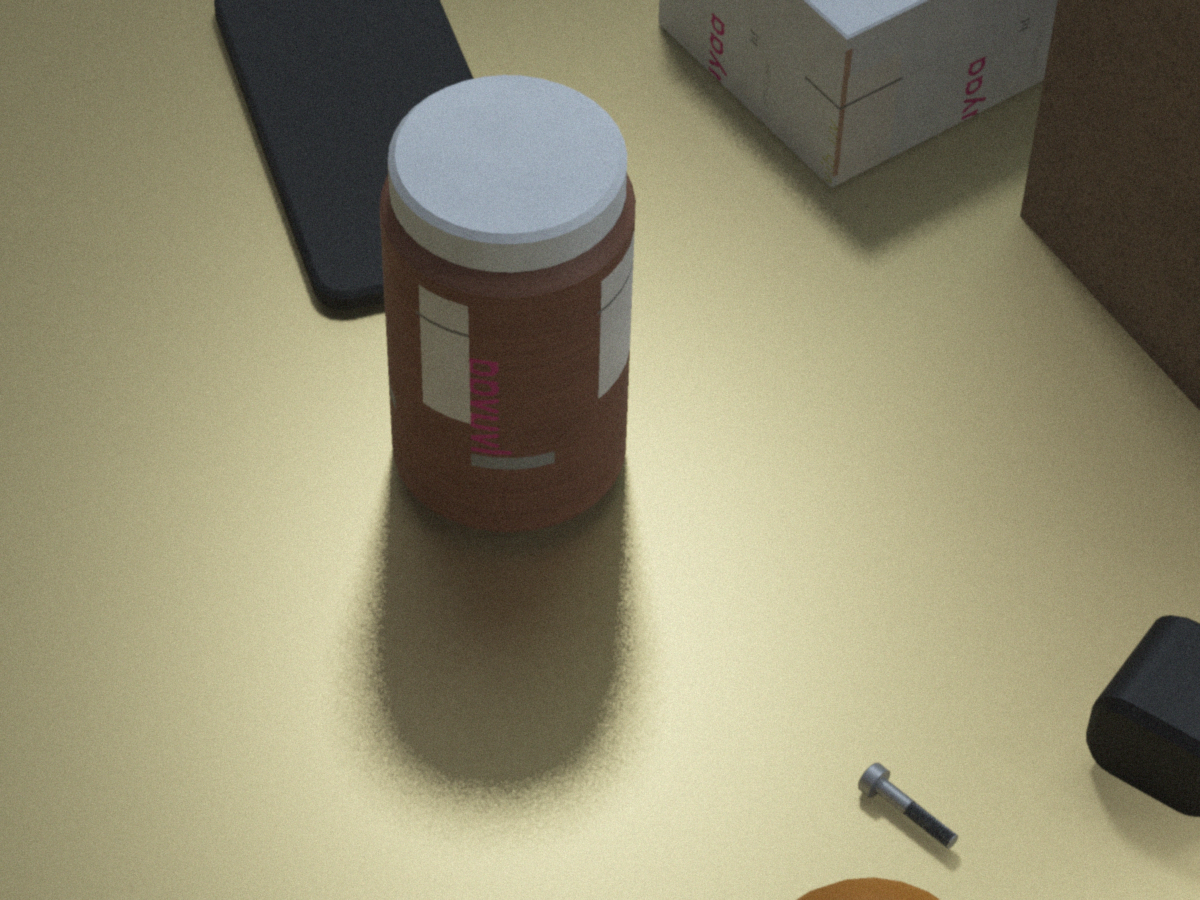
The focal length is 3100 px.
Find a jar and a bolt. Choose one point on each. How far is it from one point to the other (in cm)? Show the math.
Jar: pixel (508, 301), depth ≈ 84.6 cm
Bolt: pixel (905, 804), depth ≈ 86.2 cm
Offset across the image ≈ 17.7 cm
Depth offset = 86.2 − 84.6 = 1.6 cm
Total distance = √(offset across the image² + depth offset²) = √(17.7² + 1.6²) = 17.8 cm
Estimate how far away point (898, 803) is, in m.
0.863
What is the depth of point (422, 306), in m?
0.860
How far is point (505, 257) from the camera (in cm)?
83.7
